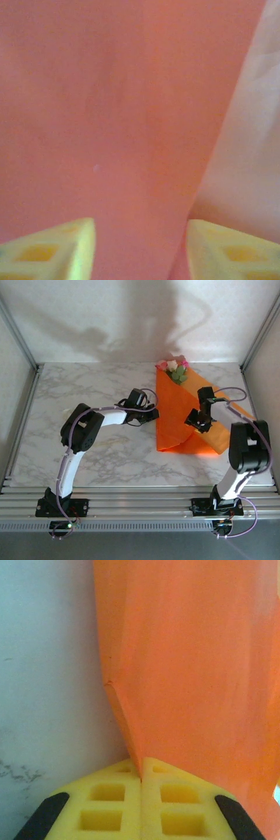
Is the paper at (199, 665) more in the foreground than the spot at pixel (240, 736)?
yes

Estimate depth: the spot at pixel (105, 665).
About 0.080 m from the camera.

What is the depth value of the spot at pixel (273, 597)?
The spot at pixel (273, 597) sits about 0.214 m away.

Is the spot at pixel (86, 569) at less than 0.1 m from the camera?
yes

